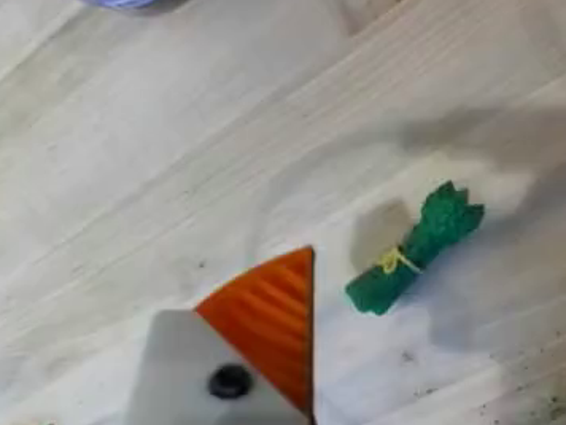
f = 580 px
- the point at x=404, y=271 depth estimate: 35.5 cm
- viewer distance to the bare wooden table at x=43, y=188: 47.4 cm
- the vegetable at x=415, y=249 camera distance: 35.1 cm
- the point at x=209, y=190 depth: 42.3 cm
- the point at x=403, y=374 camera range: 38.2 cm
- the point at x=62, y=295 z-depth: 47.7 cm
